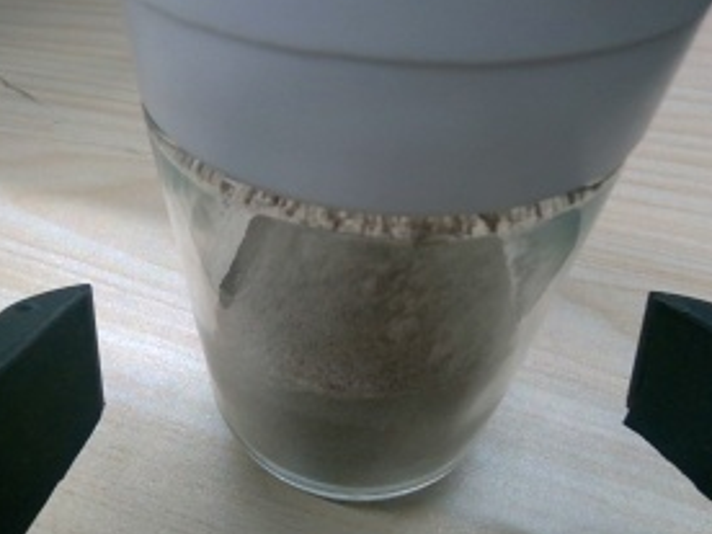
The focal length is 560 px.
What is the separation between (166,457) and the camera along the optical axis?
0.136 metres

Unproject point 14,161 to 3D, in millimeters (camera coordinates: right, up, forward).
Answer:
(-131, 41, 204)

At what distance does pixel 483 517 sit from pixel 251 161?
0.356ft

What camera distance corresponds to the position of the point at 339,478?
4.61 inches

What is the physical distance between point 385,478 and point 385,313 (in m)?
0.055

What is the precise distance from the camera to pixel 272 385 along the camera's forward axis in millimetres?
95

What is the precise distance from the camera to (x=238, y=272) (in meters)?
0.076

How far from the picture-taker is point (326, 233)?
66mm

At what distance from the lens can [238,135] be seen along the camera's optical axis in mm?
60

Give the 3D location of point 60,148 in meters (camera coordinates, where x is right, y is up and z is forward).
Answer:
(-0.116, 0.047, 0.211)

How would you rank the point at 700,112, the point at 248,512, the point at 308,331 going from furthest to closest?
the point at 700,112
the point at 248,512
the point at 308,331

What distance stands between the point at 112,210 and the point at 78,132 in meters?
0.050

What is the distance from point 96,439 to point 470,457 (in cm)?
9.5

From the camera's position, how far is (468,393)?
99 millimetres

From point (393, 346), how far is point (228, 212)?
0.100ft

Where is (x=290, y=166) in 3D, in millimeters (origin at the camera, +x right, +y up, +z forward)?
(-7, 11, 61)

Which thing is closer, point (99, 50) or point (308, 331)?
point (308, 331)

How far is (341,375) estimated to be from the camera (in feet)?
0.285

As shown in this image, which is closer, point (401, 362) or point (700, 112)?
point (401, 362)

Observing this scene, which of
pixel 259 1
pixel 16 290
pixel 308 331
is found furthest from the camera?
pixel 16 290

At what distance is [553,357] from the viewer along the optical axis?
165mm

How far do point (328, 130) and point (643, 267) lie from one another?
0.542 feet
